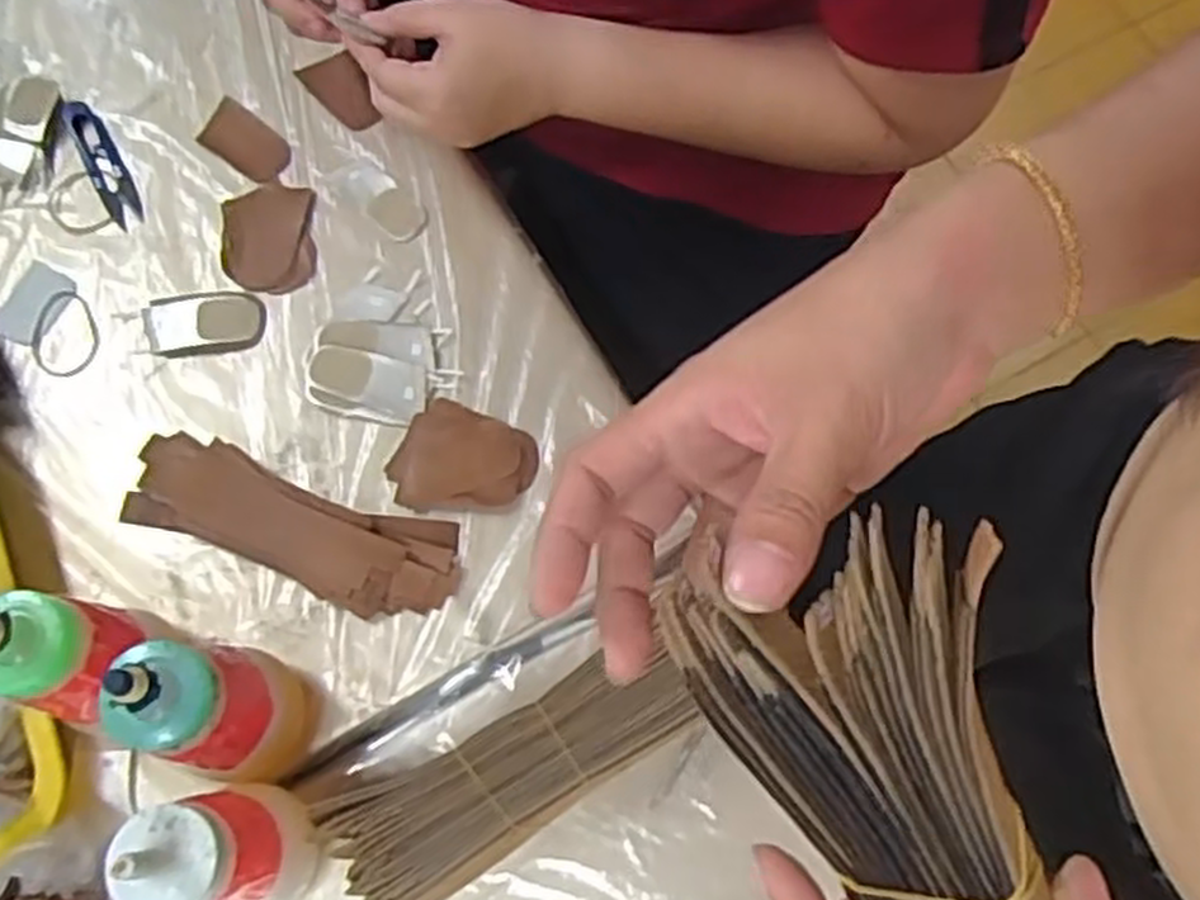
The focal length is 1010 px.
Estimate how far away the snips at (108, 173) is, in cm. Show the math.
Edges: (64, 103), (126, 224)
True size ≈ 8.9 cm
Apparent size = √((126 - 64)² + (224 - 103)²) = 136 px
Distance from the camera = focal length × true size / apparent size = 1010 × 8.9 / 136 = 66.1 cm
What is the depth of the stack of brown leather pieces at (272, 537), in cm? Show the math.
Edges: (141, 476), (458, 589)
True size ≈ 19.0 cm
Apparent size = √((458 - 141)² + (589 - 476)²) = 337 px
Distance from the camera = focal length × true size / apparent size = 1010 × 19.0 / 337 = 56.9 cm
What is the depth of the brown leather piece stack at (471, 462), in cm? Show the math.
Edges: (385, 468), (538, 468)
True size ≈ 8.9 cm
Apparent size = 538 - 385 = 153 px
Distance from the camera = focal length × true size / apparent size = 1010 × 8.9 / 153 = 58.8 cm
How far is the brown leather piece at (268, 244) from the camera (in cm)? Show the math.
Edges: (268, 183), (268, 294)
True size ≈ 7.0 cm
Apparent size = 294 - 183 = 111 px
Distance from the camera = focal length × true size / apparent size = 1010 × 7.0 / 111 = 63.7 cm
